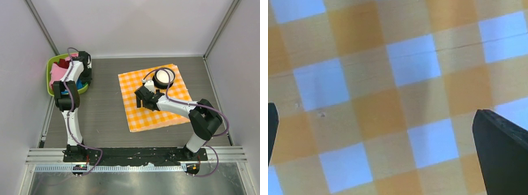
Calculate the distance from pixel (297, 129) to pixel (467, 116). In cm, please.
9.8
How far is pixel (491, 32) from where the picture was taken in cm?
19.3
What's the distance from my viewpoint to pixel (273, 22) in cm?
17.8
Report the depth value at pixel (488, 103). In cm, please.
20.4
